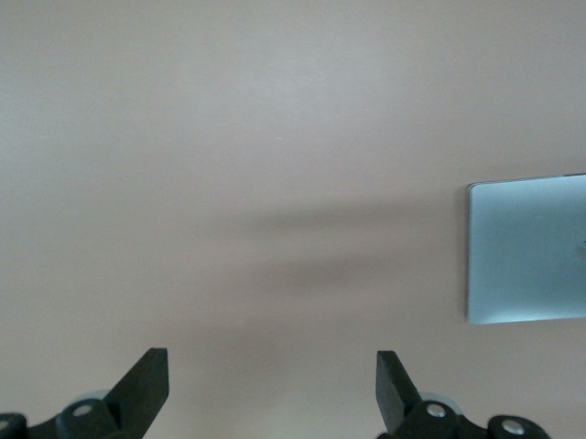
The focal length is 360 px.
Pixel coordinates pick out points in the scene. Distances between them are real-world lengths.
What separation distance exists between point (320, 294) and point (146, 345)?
285 millimetres

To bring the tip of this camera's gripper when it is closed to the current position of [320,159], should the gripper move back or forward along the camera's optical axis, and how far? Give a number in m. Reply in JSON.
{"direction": "forward", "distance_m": 0.313}

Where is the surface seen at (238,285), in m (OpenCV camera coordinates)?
(-0.084, 0.092, 0.523)

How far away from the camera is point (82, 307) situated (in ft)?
1.776

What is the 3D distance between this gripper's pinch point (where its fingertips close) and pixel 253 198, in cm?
34.6

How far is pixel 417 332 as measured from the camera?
0.529m

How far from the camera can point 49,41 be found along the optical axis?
457mm

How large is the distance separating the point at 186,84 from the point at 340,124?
0.684 ft

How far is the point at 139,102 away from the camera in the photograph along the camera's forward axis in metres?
0.470

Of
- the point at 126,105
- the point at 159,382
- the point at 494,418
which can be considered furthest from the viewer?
the point at 126,105

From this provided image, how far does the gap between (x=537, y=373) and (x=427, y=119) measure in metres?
0.423

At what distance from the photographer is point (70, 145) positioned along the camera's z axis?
0.486 meters

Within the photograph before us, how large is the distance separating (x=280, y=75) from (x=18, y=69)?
347 mm

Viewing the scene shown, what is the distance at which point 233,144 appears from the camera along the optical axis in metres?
0.478

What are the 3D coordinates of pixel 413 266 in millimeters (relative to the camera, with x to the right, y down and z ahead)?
(168, 62, 506)

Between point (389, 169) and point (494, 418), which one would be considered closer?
point (494, 418)

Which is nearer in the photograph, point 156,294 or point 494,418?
point 494,418

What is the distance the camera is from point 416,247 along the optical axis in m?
0.500

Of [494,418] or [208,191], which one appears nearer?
[494,418]

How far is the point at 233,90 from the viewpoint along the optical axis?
46.2cm

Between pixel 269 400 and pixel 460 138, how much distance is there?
0.483 metres

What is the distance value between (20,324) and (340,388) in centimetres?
51.2

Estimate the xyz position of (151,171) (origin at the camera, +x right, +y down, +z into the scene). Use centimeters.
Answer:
(-20.0, -7.2, 49.0)

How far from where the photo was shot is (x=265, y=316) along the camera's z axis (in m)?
0.533

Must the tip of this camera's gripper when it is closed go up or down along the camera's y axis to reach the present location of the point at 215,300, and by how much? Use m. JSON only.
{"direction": "down", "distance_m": 0.053}

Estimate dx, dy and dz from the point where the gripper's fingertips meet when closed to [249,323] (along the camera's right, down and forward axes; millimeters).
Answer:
(-60, 89, 372)

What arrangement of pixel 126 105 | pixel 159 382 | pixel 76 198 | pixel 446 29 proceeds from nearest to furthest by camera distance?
pixel 159 382 → pixel 446 29 → pixel 126 105 → pixel 76 198
